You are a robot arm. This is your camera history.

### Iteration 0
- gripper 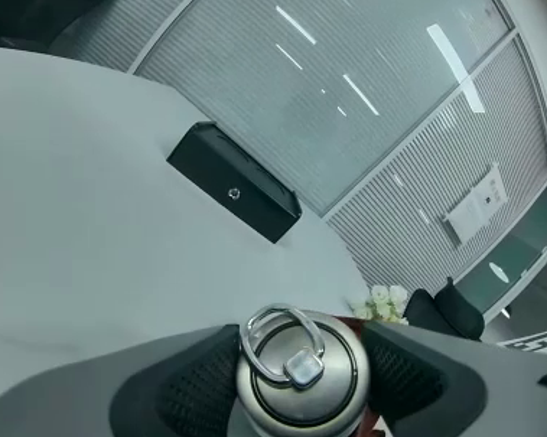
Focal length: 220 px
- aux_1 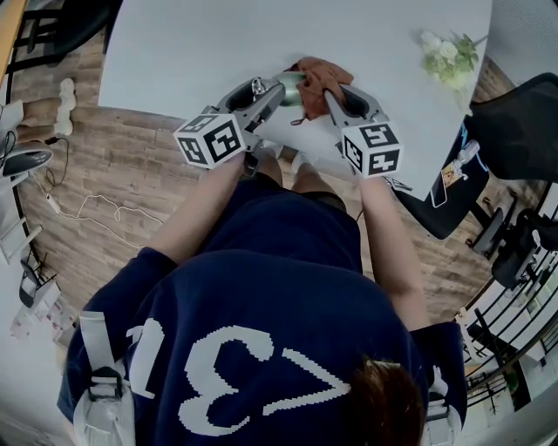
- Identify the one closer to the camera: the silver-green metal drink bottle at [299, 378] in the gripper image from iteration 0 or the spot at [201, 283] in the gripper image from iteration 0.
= silver-green metal drink bottle at [299, 378] in the gripper image from iteration 0
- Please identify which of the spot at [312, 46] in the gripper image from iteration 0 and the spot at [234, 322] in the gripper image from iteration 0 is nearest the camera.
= spot at [234, 322] in the gripper image from iteration 0

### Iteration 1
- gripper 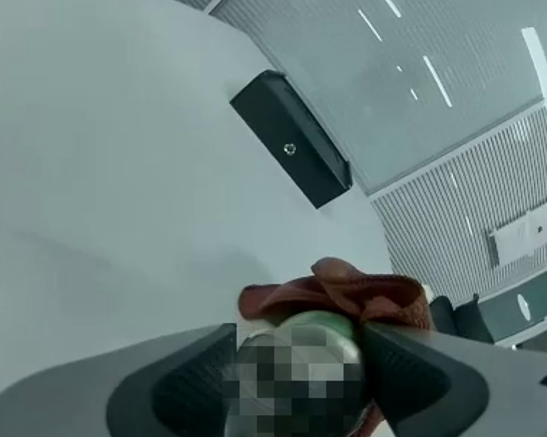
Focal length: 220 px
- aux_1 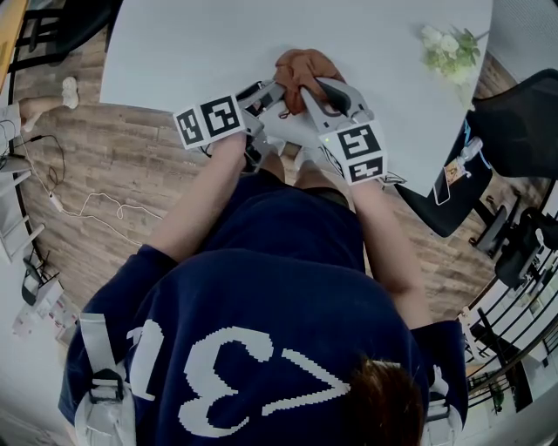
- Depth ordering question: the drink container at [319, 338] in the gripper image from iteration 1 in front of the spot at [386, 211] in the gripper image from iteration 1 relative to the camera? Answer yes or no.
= Yes.
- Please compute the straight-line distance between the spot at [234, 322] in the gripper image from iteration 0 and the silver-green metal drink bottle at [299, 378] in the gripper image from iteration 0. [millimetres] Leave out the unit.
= 162
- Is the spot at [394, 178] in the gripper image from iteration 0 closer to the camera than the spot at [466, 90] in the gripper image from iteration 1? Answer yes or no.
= No.
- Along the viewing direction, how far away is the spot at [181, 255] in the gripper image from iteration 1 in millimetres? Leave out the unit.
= 165
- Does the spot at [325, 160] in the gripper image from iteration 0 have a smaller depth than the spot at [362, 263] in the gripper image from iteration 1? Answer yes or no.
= No.
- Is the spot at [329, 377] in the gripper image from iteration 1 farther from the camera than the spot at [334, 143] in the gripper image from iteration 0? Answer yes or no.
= No.
